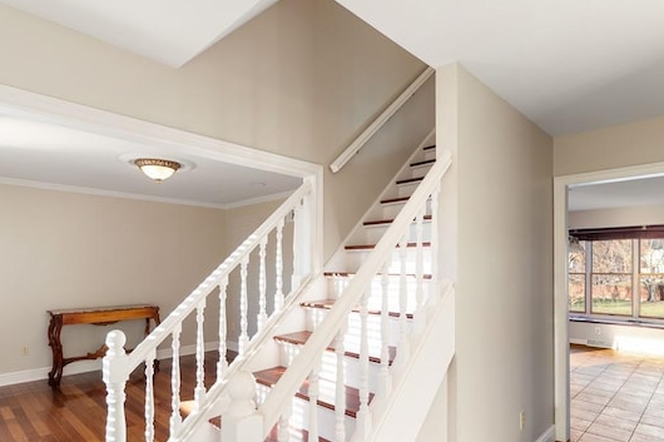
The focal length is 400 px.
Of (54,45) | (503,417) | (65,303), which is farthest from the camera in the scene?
(65,303)

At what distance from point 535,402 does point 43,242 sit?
18.1 ft

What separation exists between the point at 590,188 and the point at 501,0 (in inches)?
173

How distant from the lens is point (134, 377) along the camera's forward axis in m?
4.79

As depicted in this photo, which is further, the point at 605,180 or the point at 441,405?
the point at 605,180

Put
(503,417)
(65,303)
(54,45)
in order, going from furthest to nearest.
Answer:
(65,303) → (503,417) → (54,45)

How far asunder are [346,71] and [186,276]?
13.9ft

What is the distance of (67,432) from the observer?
3.27 meters

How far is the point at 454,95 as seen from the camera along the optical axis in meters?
1.99

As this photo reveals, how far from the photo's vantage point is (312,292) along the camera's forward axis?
2778 millimetres

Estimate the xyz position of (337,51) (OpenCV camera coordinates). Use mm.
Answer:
(48, -1361, 3237)

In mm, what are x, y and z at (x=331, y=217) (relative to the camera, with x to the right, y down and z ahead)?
(-2, -27, 2967)

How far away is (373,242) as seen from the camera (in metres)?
3.12

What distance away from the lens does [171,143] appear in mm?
2089

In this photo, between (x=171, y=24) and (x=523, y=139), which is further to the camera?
(x=523, y=139)

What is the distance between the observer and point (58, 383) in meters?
4.58

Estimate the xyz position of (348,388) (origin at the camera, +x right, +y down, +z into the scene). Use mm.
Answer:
(91, 887, 2075)

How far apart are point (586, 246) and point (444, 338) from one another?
6.87 m

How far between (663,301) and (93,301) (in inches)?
342

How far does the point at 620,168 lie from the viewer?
2.83 metres

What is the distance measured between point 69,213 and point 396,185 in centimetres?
425

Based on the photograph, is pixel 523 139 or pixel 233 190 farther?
pixel 233 190

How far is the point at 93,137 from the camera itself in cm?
320
